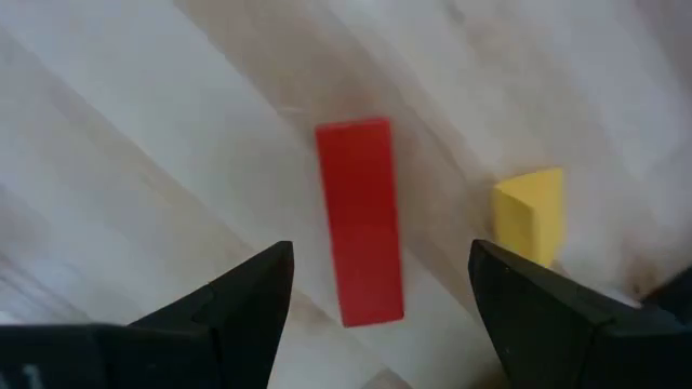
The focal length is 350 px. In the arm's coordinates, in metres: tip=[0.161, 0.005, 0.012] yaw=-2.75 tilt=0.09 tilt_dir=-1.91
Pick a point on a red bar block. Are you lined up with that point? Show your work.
Red bar block: pixel (359, 220)
Spot straight below the gripper: (376, 233)
Offset right in the picture: about -0.007 m
Offset up in the picture: about 0.005 m
Picture right, in the arm's axes = (cos(yaw), sin(yaw)) = (cos(-2.75), sin(-2.75)) = (-0.924, -0.382)
Picture up, in the arm's axes = (-sin(yaw), cos(yaw)) = (0.382, -0.924)
Move = offset right * picture right + offset up * picture up = -0.007 * (-0.924, -0.382) + 0.005 * (0.382, -0.924) = (0.008, -0.002) m
Target = tip + move = (0.161, 0.005) + (0.008, -0.002) = (0.169, 0.003) m
Length of the move = sqrt(0.008^2 + (-0.002)^2) = 0.008 m
Lined up (within 0.02 m)? 0.008 < 0.02, so yes
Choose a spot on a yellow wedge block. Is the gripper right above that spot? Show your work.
Yellow wedge block: pixel (532, 212)
Spot straight below the gripper: (376, 233)
Offset right in the picture: about 0.056 m
Offset up in the picture: about 0.007 m
Picture right, in the arm's axes = (cos(yaw), sin(yaw)) = (cos(-2.75), sin(-2.75)) = (-0.924, -0.382)
Picture up, in the arm's axes = (-sin(yaw), cos(yaw)) = (0.382, -0.924)
Move = offset right * picture right + offset up * picture up = 0.056 * (-0.924, -0.382) + 0.007 * (0.382, -0.924) = (-0.049, -0.028) m
Target = tip + move = (0.161, 0.005) + (-0.049, -0.028) = (0.112, -0.023) m
Length of the move = sqrt((-0.049)^2 + (-0.028)^2) = 0.056 m
Lined up (within 0.02 m)? 0.056 >= 0.02, so no
